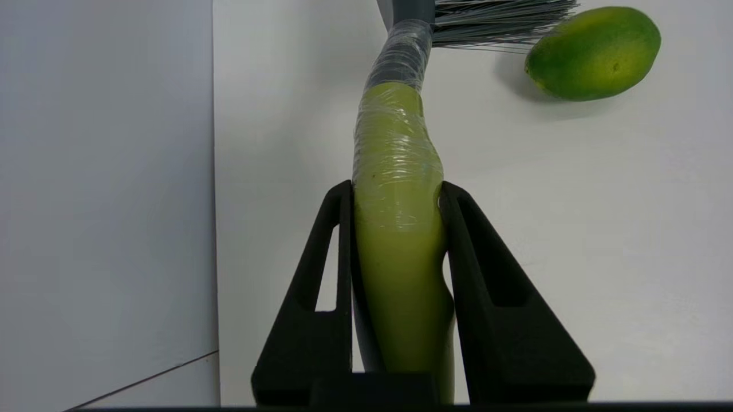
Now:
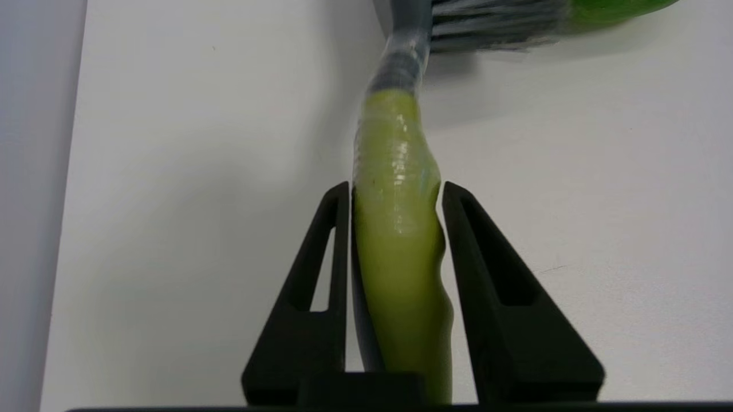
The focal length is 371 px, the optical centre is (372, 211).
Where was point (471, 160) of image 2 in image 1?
[484, 189]
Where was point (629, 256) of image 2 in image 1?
[581, 256]
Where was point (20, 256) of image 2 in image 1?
[201, 244]
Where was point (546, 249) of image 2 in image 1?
[529, 250]
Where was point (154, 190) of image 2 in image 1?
[276, 202]
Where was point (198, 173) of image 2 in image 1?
[304, 192]
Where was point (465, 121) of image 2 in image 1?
[482, 162]
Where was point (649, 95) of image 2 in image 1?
[609, 148]
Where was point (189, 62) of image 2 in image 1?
[292, 111]
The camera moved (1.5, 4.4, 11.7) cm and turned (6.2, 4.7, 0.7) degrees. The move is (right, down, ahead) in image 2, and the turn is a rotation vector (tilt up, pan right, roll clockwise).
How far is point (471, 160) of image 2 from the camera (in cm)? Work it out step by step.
Same point in image 1: (484, 189)
Lens distortion: small
Without the rotation = (484, 189) rotated by (-6.2, -4.7, -0.7) degrees = (451, 228)
Shift in y = 228 - 160 = 68 px
Pixels from centre = 228 - 211 = 17 px
Depth = (focal length × move down - pixels from centre × move ahead) / shift = (371 × 4.4 - 17 × 11.7) / 68 = (1632.4 - 198.9) / 68 = 1433.5 / 68 = 21.1 cm
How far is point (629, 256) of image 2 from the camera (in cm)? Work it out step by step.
Same point in image 1: (581, 256)
Lens distortion: small
Without the rotation = (581, 256) rotated by (-6.2, -4.7, -0.7) degrees = (547, 292)
Shift in x = 547 - 629 = -82 px
Pixels from centre = 547 - 372 = 175 px
Depth = (focal length × move right - pixels from centre × move ahead) / shift = (371 × 1.5 - 175 × 11.7) / (-82) = (556.5 - 2047.5) / (-82) = -1491 / (-82) = 18.2 cm
